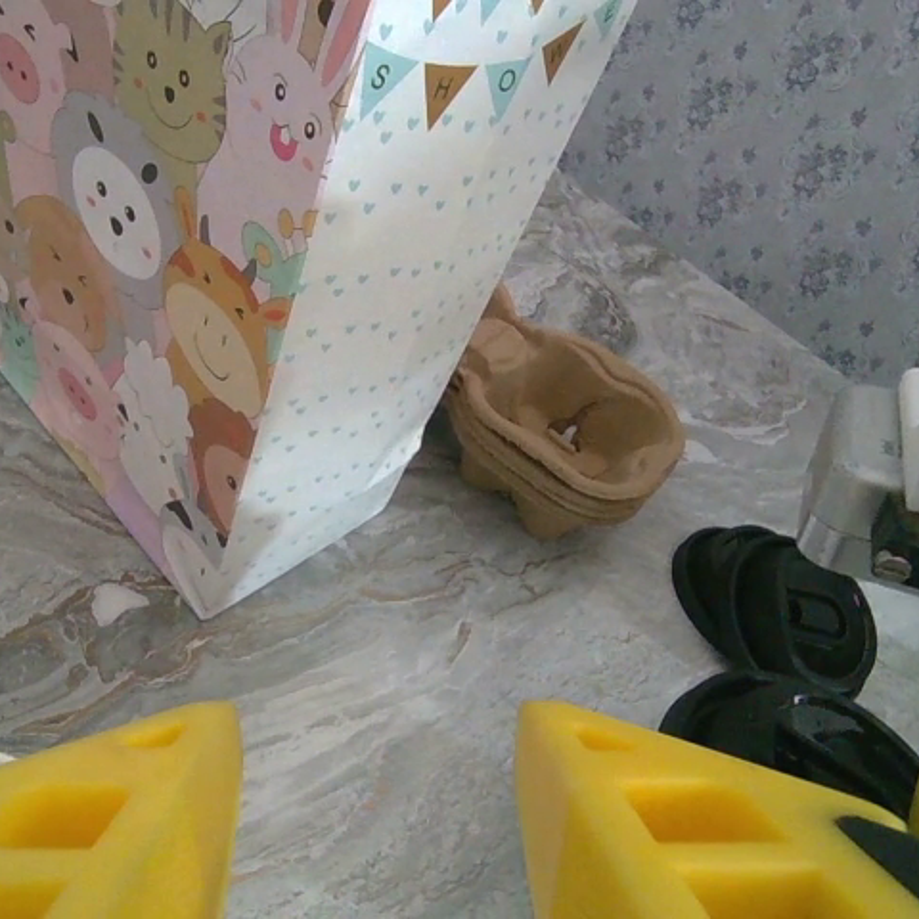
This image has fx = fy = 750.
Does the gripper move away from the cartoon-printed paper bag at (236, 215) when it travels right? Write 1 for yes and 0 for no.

1

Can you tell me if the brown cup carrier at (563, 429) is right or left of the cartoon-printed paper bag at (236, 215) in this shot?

Right.

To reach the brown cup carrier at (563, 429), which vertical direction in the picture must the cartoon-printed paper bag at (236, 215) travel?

Down.

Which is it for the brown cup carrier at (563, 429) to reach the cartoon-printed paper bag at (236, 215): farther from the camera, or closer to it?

Closer.

